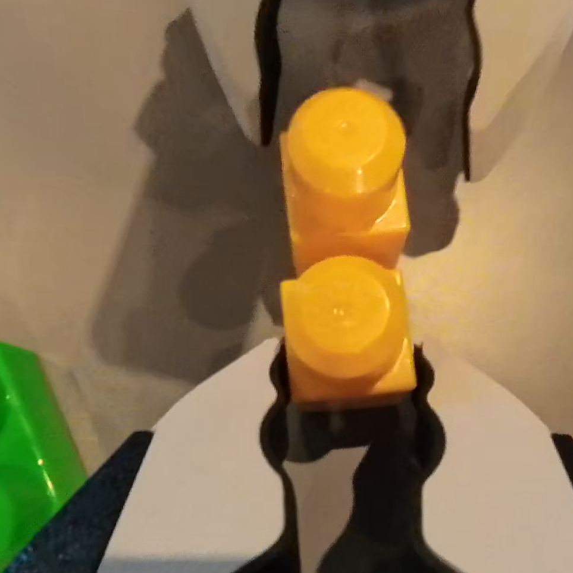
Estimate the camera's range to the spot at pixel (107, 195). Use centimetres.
Looks like 18.2cm.

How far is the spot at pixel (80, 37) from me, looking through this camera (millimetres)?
About 204mm from the camera.

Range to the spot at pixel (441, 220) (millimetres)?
168mm or so.

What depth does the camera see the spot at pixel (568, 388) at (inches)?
5.7in from the camera.

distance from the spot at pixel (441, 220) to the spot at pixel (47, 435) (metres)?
I'd say 0.142m.

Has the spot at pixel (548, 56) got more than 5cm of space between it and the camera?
Yes.

